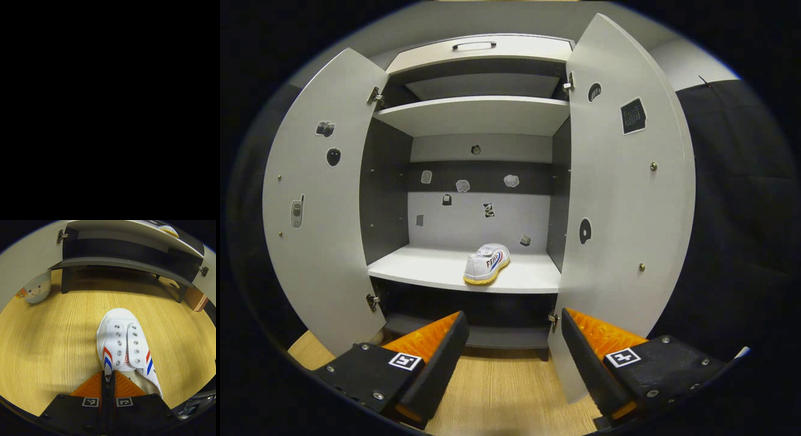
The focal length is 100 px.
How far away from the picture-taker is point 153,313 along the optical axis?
10.45 inches

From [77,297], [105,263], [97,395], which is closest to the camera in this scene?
[97,395]

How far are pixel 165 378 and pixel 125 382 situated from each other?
0.136 metres

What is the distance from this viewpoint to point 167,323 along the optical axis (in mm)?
254

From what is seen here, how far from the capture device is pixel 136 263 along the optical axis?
19.4cm

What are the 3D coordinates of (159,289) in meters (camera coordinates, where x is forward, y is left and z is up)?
(0.368, -0.240, 0.205)

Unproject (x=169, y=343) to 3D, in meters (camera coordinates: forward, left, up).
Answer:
(0.215, -0.164, -0.045)

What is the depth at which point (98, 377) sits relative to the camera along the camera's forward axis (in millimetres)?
113

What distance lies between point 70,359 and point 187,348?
317mm

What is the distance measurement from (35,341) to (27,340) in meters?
0.029

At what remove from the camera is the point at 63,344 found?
0.184 m

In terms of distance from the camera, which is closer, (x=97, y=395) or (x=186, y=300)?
(x=97, y=395)

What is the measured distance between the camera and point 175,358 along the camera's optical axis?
7.51 inches

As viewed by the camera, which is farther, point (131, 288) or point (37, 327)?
point (131, 288)

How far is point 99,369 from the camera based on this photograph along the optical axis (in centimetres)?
16.5

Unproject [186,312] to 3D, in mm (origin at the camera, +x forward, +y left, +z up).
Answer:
(308, -337, 77)

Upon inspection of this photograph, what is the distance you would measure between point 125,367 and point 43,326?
0.212 metres

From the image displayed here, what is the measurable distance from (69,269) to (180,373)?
0.447 metres

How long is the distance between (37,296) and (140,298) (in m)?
0.338

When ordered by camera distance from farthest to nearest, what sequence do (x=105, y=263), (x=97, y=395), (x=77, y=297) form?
(x=77, y=297) → (x=105, y=263) → (x=97, y=395)

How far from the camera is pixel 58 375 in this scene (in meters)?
0.146

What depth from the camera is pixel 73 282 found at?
314 millimetres

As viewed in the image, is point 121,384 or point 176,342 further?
point 176,342
